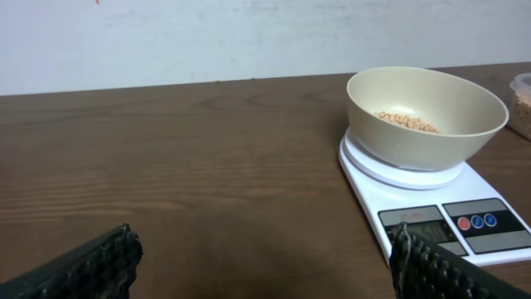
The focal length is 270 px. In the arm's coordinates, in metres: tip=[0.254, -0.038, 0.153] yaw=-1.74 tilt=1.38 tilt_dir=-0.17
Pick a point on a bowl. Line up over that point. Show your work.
Bowl: at (428, 95)
Spot straight below the gripper: below the image
Gap right in the image: about 0.219 m
Gap up in the image: about 0.280 m
Image right, in the arm's axes = (cos(yaw), sin(yaw)) = (cos(-1.74), sin(-1.74)) = (-0.168, -0.986)
Image up, in the arm's axes = (-sin(yaw), cos(yaw)) = (0.986, -0.168)
Move = gap right * image right + gap up * image up = 0.219 * (-0.168, -0.986) + 0.280 * (0.986, -0.168) = (0.239, -0.263) m
New position = tip + move = (0.254, -0.038) + (0.239, -0.263) = (0.493, -0.301) m
Distance to move = sqrt(0.239^2 + (-0.263)^2) = 0.355 m
Lined up before moving (within 0.02 m)? 0.355 >= 0.02, so no
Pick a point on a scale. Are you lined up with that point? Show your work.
Scale: at (454, 210)
Spot straight below the gripper: below the image
Gap right in the image: about 0.193 m
Gap up in the image: about 0.128 m
Image right, in the arm's axes = (cos(yaw), sin(yaw)) = (cos(-1.74), sin(-1.74)) = (-0.168, -0.986)
Image up, in the arm's axes = (-sin(yaw), cos(yaw)) = (0.986, -0.168)
Move = gap right * image right + gap up * image up = 0.193 * (-0.168, -0.986) + 0.128 * (0.986, -0.168) = (0.094, -0.212) m
New position = tip + move = (0.254, -0.038) + (0.094, -0.212) = (0.348, -0.250) m
Distance to move = sqrt(0.094^2 + (-0.212)^2) = 0.232 m
Lined up (within 0.02 m)? 0.232 >= 0.02, so no
